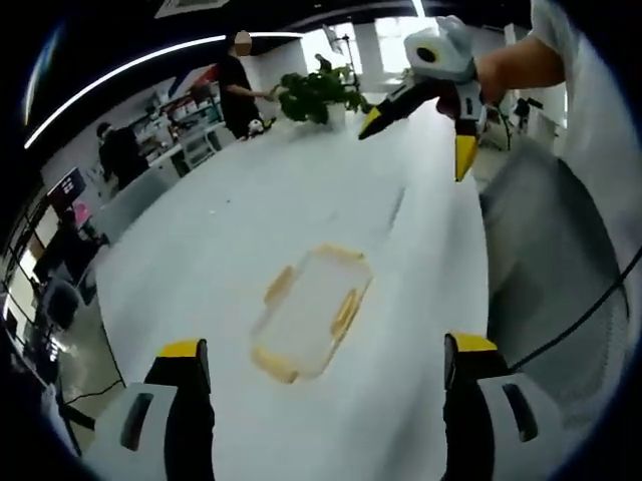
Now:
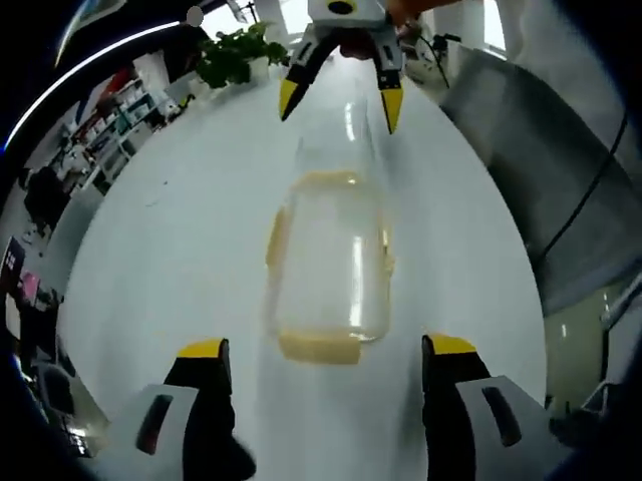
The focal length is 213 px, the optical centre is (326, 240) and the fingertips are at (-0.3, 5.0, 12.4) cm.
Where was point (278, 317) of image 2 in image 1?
[259, 339]
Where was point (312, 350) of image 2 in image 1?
[270, 367]
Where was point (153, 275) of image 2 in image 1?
[194, 270]
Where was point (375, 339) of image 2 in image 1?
[310, 376]
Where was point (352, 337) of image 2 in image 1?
[294, 370]
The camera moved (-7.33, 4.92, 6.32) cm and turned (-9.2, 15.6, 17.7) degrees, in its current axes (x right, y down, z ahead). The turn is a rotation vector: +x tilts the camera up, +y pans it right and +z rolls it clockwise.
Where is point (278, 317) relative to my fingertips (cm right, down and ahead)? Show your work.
Same point in image 1: (259, 339)
Lens distortion: large, but it mostly cancels out here
Corrected for the turn = (259, 339) rotated by (9.2, -15.6, -17.7) degrees = (227, 333)
Parallax in x = 227 - 278 = -51 px
Pixels from centre = 227 - 326 = -99 px
Depth = (focal length * move right - pixels from centre * move ahead) / parallax = (213 * (-7.33) - (-99) * 6.32) / (-51) = (-1561.29 - (-625.68)) / (-51) = -935.61 / (-51) = 18.3 cm
Right of the camera ≈ -4.4 cm
Down from the camera ≈ 7.0 cm
From the fingertips = (right, down, depth) - fingertips = (-4.4, 7.0, 18.3) - (-0.3, 5.0, 12.4) = (-4.1, 2.0, 5.9) cm
Between the fingers? no
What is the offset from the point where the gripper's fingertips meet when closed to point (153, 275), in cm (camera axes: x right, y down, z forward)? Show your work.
Same point in image 1: (194, 270)
Lens distortion: too large to triangulate
Depth by eye ≈ 22.9 cm
Right of the camera ≈ -24.8 cm
Down from the camera ≈ 4.9 cm
From the fingertips = (right, down, depth) - fingertips = (-24.8, 4.9, 22.9) - (-0.3, 5.0, 12.4) = (-24.5, -0.1, 10.5) cm
Between the fingers? no
